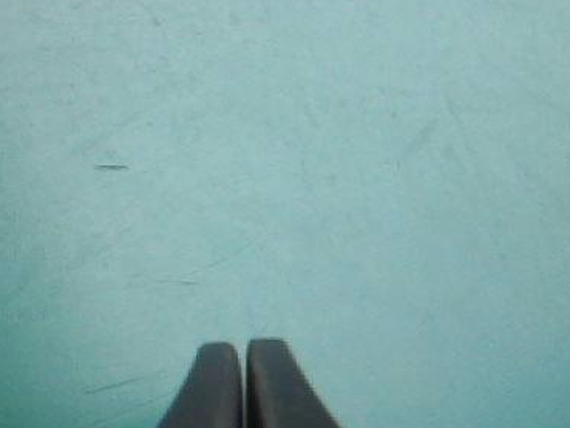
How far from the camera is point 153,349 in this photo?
22.7 cm

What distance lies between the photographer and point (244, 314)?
0.779 feet

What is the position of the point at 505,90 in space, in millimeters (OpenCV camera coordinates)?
(80, -45, 282)

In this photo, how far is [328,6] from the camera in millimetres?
272

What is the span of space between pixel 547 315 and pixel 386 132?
0.268 ft

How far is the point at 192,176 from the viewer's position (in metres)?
0.24

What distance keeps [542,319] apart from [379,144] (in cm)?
8.0

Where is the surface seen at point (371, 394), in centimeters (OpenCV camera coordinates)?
(2.7, 5.6, 24.2)

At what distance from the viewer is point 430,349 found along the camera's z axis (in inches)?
9.89

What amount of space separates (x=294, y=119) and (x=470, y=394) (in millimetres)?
105

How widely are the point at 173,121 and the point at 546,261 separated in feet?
0.44

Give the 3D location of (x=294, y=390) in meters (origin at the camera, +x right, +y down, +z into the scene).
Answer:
(0.001, 0.023, 0.099)

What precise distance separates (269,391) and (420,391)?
0.520 feet

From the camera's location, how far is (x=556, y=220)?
0.896ft

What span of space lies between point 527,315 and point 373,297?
5.4 centimetres

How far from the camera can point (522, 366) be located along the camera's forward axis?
0.848 feet

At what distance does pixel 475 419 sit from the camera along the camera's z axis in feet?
0.82

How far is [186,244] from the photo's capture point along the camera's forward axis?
23.8 centimetres
